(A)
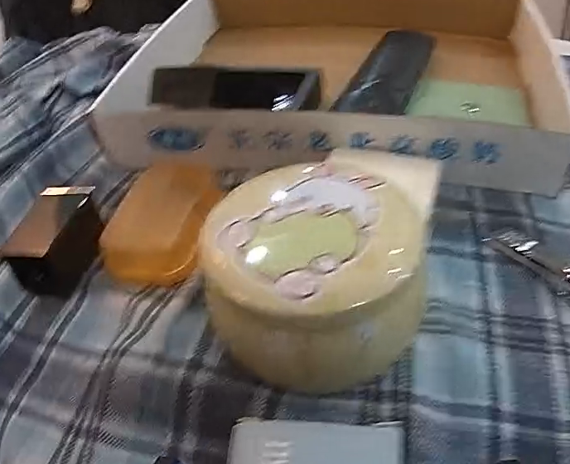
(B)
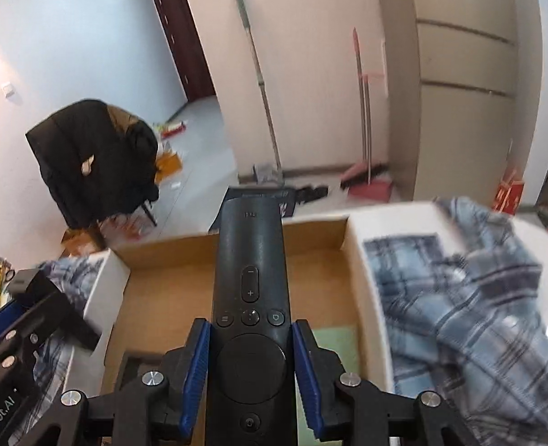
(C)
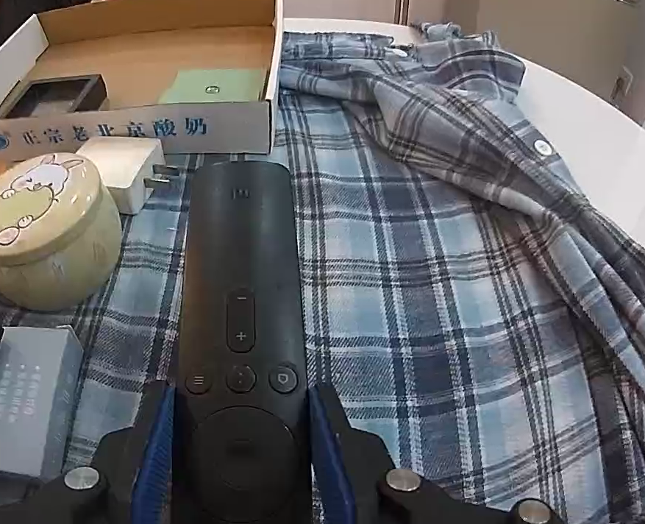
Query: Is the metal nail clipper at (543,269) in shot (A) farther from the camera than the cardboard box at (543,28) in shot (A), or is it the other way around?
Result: cardboard box
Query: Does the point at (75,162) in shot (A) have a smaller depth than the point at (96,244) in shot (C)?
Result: nope
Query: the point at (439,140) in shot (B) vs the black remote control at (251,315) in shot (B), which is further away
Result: point at (439,140) in shot (B)
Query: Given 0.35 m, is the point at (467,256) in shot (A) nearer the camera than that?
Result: yep
